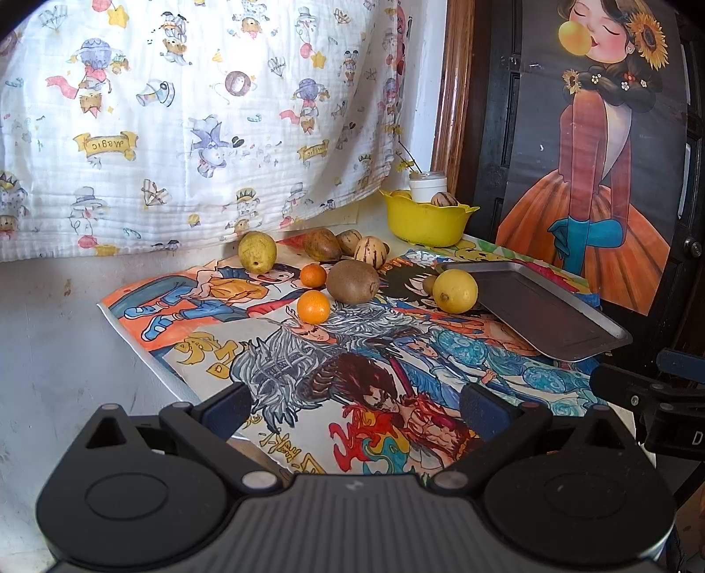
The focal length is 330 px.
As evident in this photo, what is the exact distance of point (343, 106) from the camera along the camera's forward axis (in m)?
0.472

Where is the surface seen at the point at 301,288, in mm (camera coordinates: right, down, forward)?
(-68, -21, 410)

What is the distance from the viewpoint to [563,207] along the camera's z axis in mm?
819

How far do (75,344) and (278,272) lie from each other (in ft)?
0.951

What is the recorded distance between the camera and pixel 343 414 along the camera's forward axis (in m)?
0.199

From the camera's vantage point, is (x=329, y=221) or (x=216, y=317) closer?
(x=216, y=317)

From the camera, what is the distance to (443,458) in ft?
0.613

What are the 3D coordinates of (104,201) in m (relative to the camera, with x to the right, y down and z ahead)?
(-0.259, -0.107, 0.251)

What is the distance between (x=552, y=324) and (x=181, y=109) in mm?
534

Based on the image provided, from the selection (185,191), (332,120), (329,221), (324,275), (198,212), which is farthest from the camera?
(329,221)

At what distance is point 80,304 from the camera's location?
27.5 cm

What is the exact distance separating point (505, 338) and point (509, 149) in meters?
0.781

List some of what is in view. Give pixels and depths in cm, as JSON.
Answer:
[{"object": "green pear", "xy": [257, 252], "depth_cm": 40.6}, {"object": "brown kiwi", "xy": [352, 280], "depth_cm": 36.1}, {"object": "patterned cloth", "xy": [198, 123], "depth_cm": 29.7}, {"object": "empty metal tray", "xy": [542, 308], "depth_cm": 43.3}, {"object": "yellow lemon", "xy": [454, 290], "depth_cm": 37.1}, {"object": "cartoon-printed mat", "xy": [273, 347], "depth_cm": 26.7}]

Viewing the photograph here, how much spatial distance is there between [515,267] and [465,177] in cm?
47.4

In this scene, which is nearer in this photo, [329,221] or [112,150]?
[112,150]

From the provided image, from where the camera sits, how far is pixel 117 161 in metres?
0.243

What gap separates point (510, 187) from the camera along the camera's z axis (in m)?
0.888

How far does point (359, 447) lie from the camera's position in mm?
181
